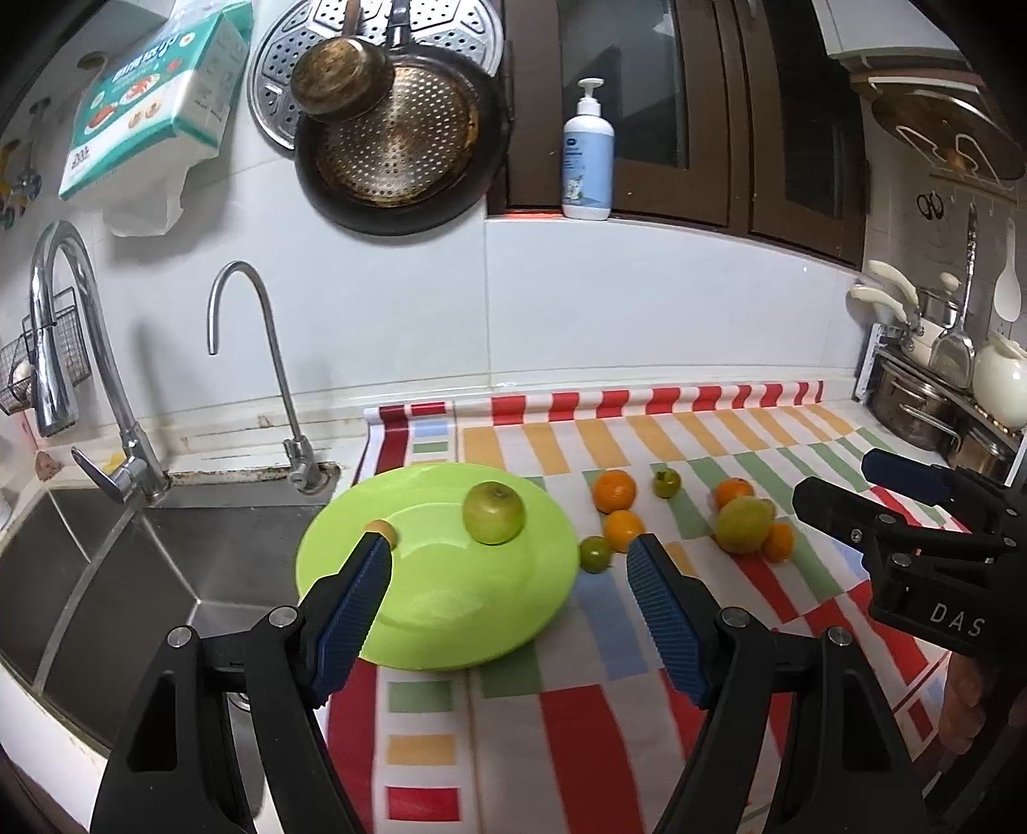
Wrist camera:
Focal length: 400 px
Is a gripper opening of 110 millimeters wide enough to fit around the green apple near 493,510?
Yes.
Horizontally in the photo, is the path from the lime green plate near 461,600 to the green tomato near 665,482 to the right or to the left?
Right.
Which way, left or right, should the green apple be dragged across the image to reach the green tomato near 665,482?
Right.
